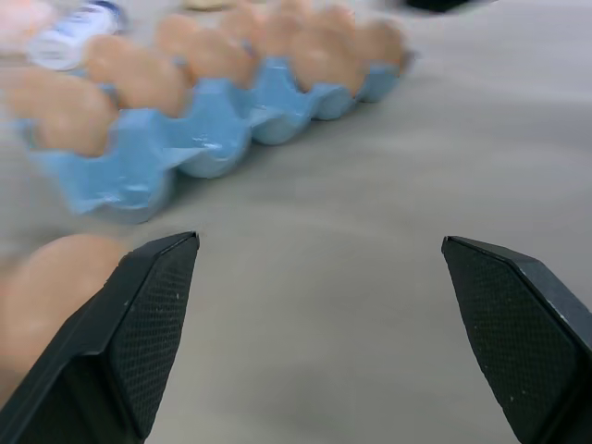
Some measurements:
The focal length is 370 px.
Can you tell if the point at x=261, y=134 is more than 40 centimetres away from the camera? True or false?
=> False
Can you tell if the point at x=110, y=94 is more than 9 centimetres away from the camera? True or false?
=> True
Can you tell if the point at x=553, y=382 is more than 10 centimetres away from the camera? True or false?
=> False
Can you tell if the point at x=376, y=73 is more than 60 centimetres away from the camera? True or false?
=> False
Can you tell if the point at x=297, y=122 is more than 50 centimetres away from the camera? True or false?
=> False
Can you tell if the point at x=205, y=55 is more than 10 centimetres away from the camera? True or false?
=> True
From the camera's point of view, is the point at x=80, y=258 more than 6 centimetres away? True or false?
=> True
